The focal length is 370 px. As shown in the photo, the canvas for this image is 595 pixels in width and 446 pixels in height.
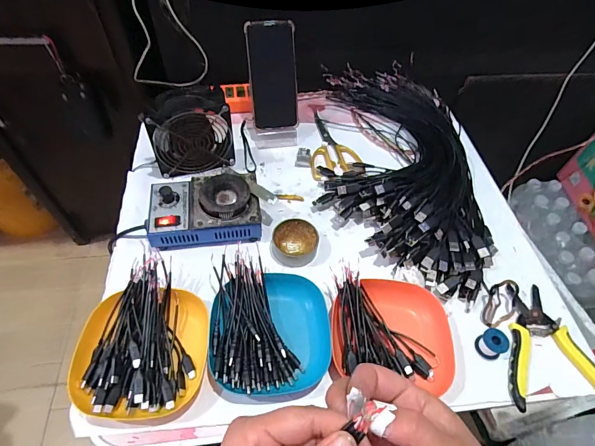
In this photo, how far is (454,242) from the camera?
1.620 ft

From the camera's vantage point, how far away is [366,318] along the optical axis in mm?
445

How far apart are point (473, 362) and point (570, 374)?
0.368 feet

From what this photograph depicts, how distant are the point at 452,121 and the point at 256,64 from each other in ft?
1.261

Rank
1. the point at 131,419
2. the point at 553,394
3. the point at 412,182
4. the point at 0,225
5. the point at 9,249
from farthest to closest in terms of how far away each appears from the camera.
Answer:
the point at 9,249 → the point at 0,225 → the point at 412,182 → the point at 553,394 → the point at 131,419

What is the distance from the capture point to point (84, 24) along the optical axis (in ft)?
1.934

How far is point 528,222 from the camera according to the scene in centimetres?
99.8

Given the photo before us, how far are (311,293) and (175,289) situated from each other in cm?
16.6

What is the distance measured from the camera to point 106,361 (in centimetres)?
39.2

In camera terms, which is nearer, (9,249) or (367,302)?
(367,302)

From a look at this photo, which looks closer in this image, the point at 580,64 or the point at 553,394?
the point at 553,394

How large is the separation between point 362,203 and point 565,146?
0.683m

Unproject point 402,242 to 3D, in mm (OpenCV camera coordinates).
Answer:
(144, 26, 503)

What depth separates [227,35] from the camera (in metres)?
0.653

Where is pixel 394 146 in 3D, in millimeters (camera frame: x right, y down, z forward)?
(171, -135, 647)

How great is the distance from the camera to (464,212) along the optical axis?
1.812 feet

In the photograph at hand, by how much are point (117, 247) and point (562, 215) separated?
1.065 meters

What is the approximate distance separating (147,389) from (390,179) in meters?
0.402

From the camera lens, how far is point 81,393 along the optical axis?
14.87 inches

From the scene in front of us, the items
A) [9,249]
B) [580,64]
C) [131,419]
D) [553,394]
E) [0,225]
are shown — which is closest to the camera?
[131,419]

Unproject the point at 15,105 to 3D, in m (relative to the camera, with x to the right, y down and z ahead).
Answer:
(-0.558, -0.233, 0.730)

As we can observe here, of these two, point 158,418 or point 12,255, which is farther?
point 12,255

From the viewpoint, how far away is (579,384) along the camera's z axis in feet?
1.407
